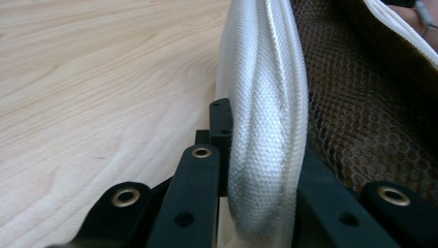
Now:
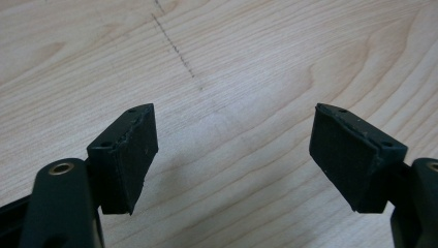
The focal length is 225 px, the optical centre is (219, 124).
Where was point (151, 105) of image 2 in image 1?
on the gripper
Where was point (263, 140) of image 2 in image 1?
out of view
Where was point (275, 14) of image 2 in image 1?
[33, 117]
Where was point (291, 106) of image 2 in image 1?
[20, 218]
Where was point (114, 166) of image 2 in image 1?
on the gripper
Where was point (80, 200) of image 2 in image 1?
on the gripper
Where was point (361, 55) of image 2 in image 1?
[112, 148]
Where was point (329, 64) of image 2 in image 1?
[77, 162]
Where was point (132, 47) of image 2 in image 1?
out of view
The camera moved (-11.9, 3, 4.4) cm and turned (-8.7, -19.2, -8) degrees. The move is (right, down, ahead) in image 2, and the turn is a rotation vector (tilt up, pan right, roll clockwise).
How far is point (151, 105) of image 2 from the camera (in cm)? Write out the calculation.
Match in image 1: it moves with the camera, so can't triangulate
Depth by eye ≈ 9.8 cm
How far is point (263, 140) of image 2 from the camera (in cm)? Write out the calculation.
Match in image 1: out of view, so can't triangulate
Depth by eye ≈ 12.5 cm
